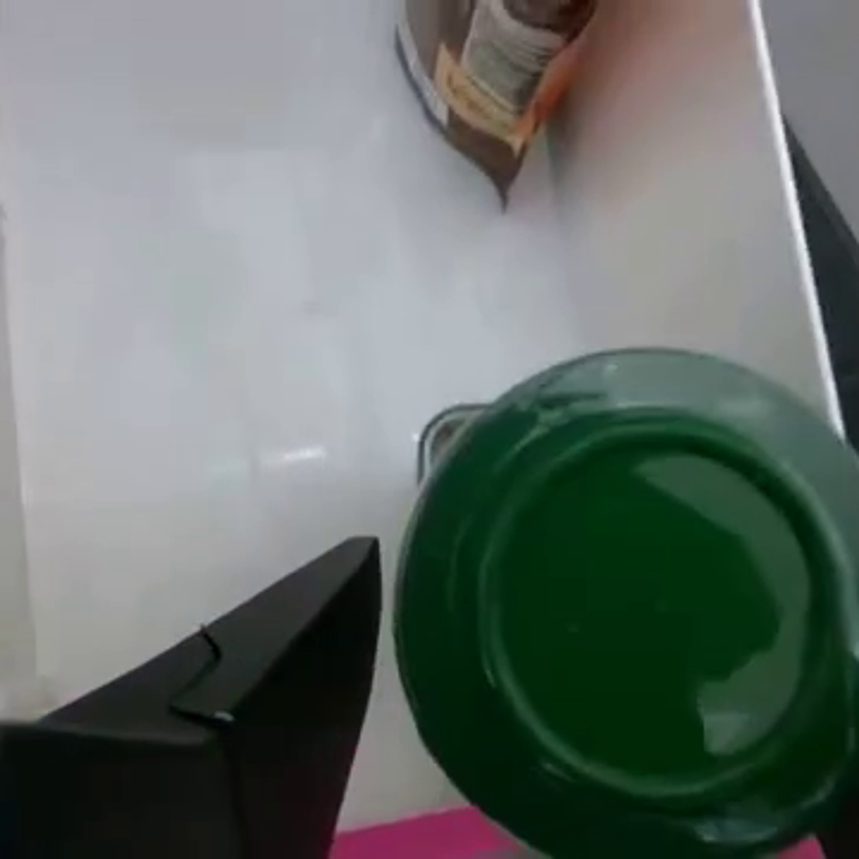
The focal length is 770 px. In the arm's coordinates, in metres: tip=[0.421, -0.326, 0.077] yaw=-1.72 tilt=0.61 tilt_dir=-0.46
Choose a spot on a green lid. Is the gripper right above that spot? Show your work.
Green lid: pixel (652, 623)
Spot straight below the gripper: (553, 564)
Offset right in the picture ≈ -0.006 m (measured parallel to the ground, though from here the point appears right of the landing spot)
Offset up in the picture ≈ -0.007 m
Picture right, in the arm's axes = (cos(yaw), sin(yaw)) = (cos(-1.72), sin(-1.72)) = (-0.149, -0.989)
Picture up, in the arm's axes = (-sin(yaw), cos(yaw)) = (0.989, -0.149)
Move = offset right × picture right + offset up × picture up = -0.006 × (-0.149, -0.989) + (-0.007) × (0.989, -0.149) = (-0.006, 0.007) m
Target = tip + move = (0.421, -0.326) + (-0.006, 0.007) = (0.415, -0.319) m
Length of the move = √((-0.006)² + 0.007²) = 0.009 m
Lined up (within 0.02 m)? 0.009 < 0.02, so yes
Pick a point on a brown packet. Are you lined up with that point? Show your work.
Brown packet: pixel (487, 70)
Spot straight below the gripper: (553, 564)
Offset right in the picture ≈ -0.006 m
Offset up in the picture ≈ 0.088 m
Picture right, in the arm's axes = (cos(yaw), sin(yaw)) = (cos(-1.72), sin(-1.72)) = (-0.149, -0.989)
Picture up, in the arm's axes = (-sin(yaw), cos(yaw)) = (0.989, -0.149)
Move = offset right × picture right + offset up × picture up = -0.006 × (-0.149, -0.989) + 0.088 × (0.989, -0.149) = (0.088, -0.007) m
Target = tip + move = (0.421, -0.326) + (0.088, -0.007) = (0.509, -0.333) m
Length of the move = √(0.088² + (-0.007)²) = 0.088 m
Lined up (within 0.02 m)? 0.088 ≥ 0.02, so no
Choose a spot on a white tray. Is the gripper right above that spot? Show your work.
White tray: pixel (141, 359)
Spot straight below the gripper: (553, 564)
Offset right in the picture ≈ -0.071 m
Offset up in the picture ≈ 0.045 m
Picture right, in the arm's axes = (cos(yaw), sin(yaw)) = (cos(-1.72), sin(-1.72)) = (-0.149, -0.989)
Picture up, in the arm's axes = (-sin(yaw), cos(yaw)) = (0.989, -0.149)
Move = offset right × picture right + offset up × picture up = -0.071 × (-0.149, -0.989) + 0.045 × (0.989, -0.149) = (0.055, 0.064) m
Target = tip + move = (0.421, -0.326) + (0.055, 0.064) = (0.476, -0.262) m
Length of the move = √(0.055² + 0.064²) = 0.084 m
Lined up (within 0.02 m)? 0.084 ≥ 0.02, so no
